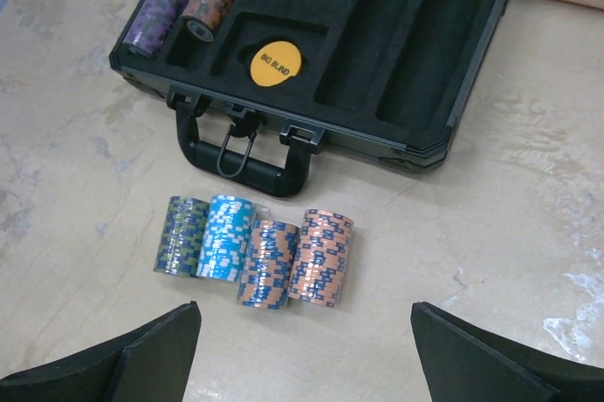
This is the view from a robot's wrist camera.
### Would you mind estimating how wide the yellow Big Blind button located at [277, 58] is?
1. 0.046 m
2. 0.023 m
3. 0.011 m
1

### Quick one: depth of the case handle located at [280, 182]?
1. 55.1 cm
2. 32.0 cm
2

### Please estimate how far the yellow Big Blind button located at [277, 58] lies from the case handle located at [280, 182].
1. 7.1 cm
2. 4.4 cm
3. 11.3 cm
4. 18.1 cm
3

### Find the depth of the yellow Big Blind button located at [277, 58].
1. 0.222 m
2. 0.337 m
2

